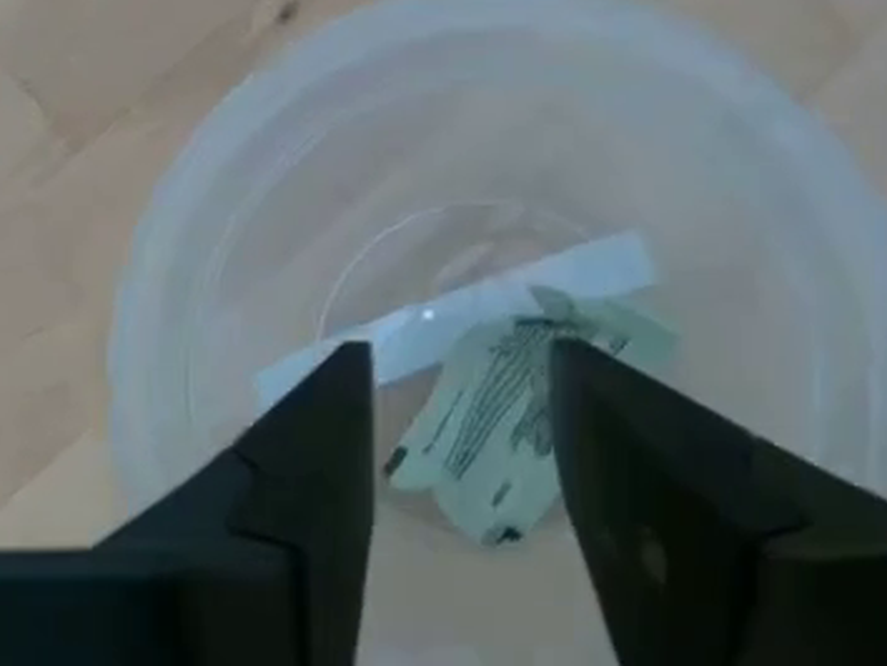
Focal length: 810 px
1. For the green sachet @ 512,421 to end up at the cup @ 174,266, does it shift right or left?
left
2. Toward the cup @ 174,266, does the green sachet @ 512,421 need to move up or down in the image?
up
